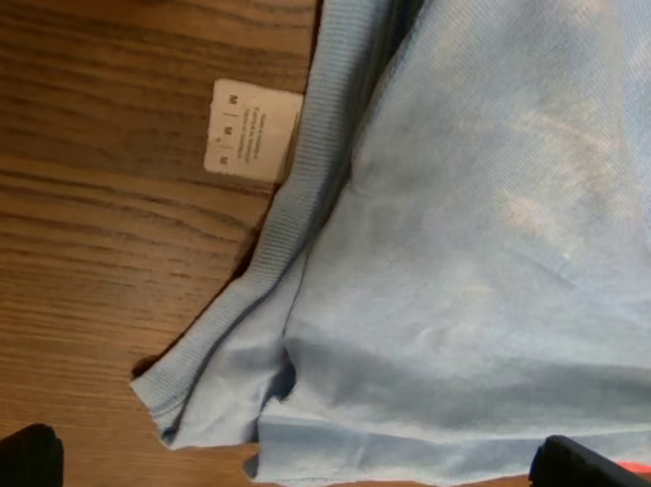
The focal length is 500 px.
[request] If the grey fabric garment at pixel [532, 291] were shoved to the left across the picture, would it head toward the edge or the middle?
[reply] the middle
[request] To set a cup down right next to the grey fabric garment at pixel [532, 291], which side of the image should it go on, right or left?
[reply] right
